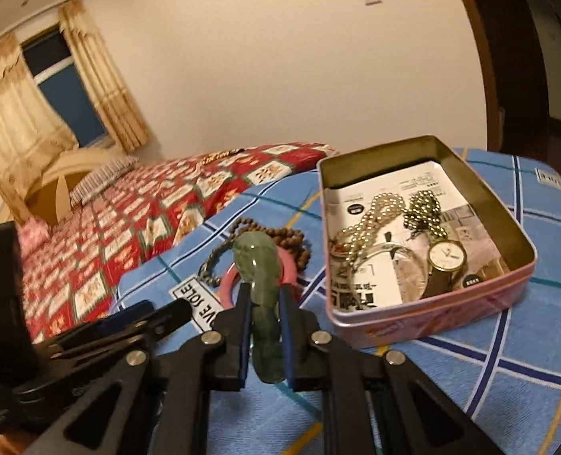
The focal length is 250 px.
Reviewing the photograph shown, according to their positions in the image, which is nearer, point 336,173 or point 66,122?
point 336,173

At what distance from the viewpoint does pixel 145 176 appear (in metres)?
0.998

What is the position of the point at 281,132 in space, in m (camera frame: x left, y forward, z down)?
(-0.011, 1.591, -0.654)

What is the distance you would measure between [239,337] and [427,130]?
4.297 ft

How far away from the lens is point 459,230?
0.586 ft

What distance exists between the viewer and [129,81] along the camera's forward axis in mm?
1626

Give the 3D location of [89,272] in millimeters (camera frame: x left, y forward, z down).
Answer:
(374, 370, 89)

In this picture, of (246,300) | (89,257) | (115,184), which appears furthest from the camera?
(115,184)

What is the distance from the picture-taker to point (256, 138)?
1.756 metres

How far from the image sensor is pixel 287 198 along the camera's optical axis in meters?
0.310

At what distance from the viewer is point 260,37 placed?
1139 millimetres

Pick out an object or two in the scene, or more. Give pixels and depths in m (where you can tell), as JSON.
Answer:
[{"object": "pearl strand", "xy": [369, 216]}, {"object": "dark bead chain", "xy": [424, 204]}, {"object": "green jade bangle", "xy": [257, 259]}, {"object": "wristwatch", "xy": [446, 257], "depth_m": 0.156}, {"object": "clear bangle", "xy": [400, 267]}]

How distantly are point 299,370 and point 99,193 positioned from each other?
1833 mm

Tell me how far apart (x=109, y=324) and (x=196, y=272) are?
0.123m

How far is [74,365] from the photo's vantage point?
0.065m

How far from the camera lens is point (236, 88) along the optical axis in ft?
4.996

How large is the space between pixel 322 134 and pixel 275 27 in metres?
0.726

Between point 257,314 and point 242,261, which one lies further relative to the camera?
point 242,261
